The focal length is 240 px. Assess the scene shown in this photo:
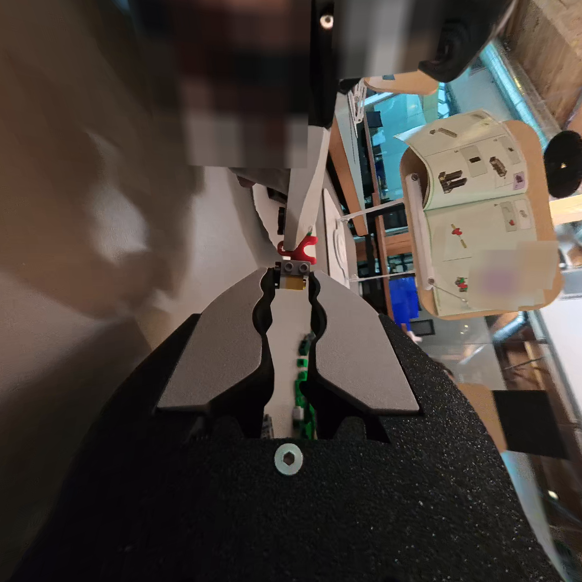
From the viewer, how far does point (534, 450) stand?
1.171 metres

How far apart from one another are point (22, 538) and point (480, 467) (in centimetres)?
12.7

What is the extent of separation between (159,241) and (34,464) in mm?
97

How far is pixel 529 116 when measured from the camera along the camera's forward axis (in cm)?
322.5

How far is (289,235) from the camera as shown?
123 mm

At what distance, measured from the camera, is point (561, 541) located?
8.109 feet

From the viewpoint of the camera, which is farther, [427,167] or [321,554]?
[427,167]

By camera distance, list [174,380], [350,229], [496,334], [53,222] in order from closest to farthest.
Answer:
[174,380], [53,222], [350,229], [496,334]

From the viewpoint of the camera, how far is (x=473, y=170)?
1.344ft

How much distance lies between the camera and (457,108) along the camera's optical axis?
431.2 cm

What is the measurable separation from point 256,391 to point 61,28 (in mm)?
164

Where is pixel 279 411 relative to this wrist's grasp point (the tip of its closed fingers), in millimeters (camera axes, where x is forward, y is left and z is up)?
(74, 11, -117)

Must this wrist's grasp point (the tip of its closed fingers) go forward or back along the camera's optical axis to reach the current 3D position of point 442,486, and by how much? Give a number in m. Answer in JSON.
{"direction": "back", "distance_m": 0.097}

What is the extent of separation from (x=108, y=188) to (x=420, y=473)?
0.486 ft

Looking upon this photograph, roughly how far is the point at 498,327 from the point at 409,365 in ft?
20.010

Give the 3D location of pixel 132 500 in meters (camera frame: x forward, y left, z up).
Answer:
(0.044, 0.028, -0.038)

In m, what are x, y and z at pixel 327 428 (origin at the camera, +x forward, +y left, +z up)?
(0.231, -0.035, -0.130)

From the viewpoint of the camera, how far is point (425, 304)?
45.6cm

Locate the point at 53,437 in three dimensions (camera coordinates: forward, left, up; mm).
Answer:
(82, 80, -49)

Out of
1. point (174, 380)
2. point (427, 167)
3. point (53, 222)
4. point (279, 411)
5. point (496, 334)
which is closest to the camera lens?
point (174, 380)

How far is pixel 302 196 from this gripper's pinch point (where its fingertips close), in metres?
0.045

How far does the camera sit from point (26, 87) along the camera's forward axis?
88 millimetres

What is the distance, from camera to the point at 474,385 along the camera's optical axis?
4.623 feet

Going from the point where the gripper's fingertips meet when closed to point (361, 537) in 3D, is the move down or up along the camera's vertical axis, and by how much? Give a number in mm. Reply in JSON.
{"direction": "down", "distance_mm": 50}

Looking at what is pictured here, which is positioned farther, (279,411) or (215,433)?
(279,411)

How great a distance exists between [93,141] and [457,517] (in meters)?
0.168

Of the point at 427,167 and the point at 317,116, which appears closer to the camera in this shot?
the point at 317,116
